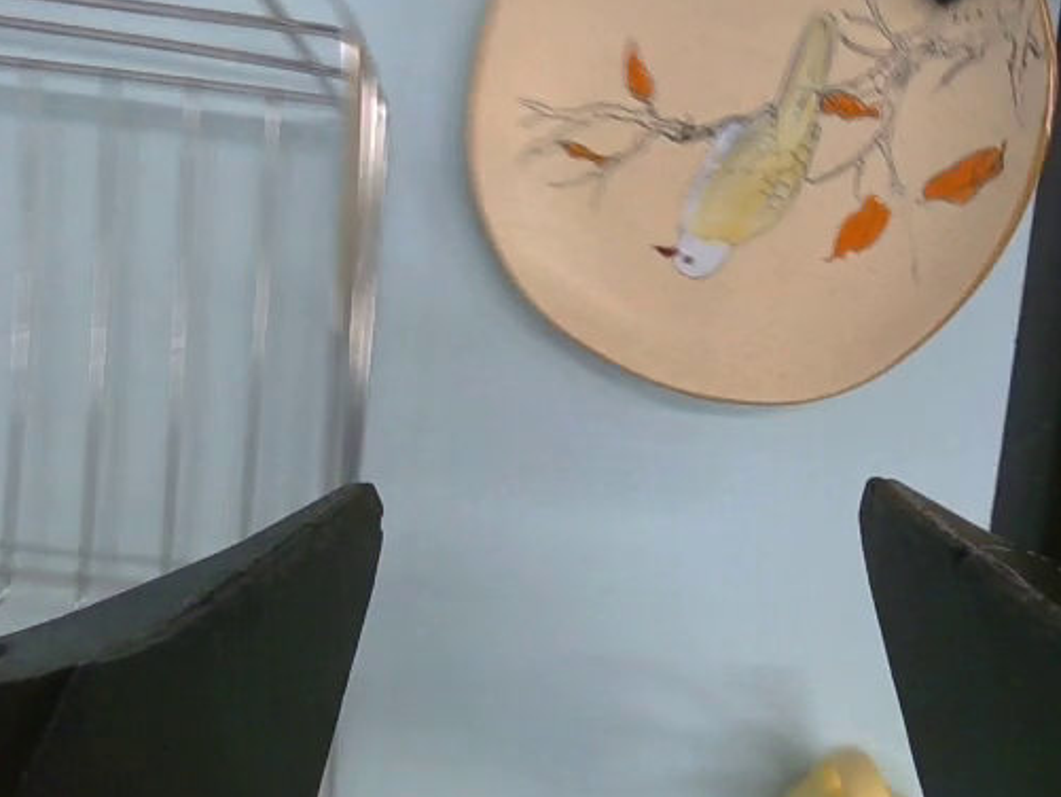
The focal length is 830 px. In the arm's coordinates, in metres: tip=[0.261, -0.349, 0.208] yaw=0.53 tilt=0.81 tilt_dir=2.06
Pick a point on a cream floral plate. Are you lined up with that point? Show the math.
Cream floral plate: pixel (754, 164)
Spot straight below the gripper: (605, 415)
Offset right in the picture ≈ 0.055 m
Offset up in the picture ≈ 0.094 m
Picture right, in the arm's axes = (cos(yaw), sin(yaw)) = (cos(0.53), sin(0.53)) = (0.863, 0.506)
Picture up, in the arm's axes = (-sin(yaw), cos(yaw)) = (-0.506, 0.863)
Move = offset right · picture right + offset up · picture up = 0.055 · (0.863, 0.506) + 0.094 · (-0.506, 0.863) = (0.000, 0.109) m
New position = tip + move = (0.261, -0.349) + (0.000, 0.109) = (0.261, -0.240) m
Length of the move = √(0.000² + 0.109²) = 0.109 m
Lined up (within 0.02 m)? 0.109 ≥ 0.02, so no
